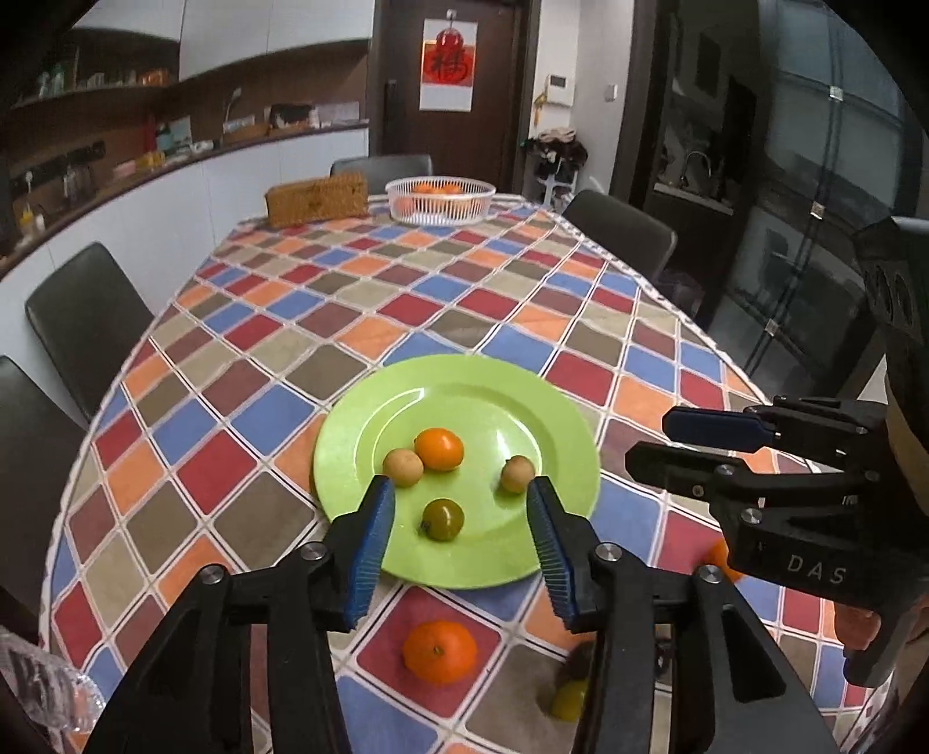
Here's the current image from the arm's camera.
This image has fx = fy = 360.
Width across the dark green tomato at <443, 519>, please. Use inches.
Close to 1.1 inches.
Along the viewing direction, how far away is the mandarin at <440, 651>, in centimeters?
Its depth is about 15.3 centimeters.
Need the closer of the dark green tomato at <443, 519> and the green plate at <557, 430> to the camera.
The dark green tomato sits closer.
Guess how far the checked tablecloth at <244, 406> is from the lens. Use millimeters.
312 millimeters.
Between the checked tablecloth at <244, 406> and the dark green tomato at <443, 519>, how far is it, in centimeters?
23.6 centimeters
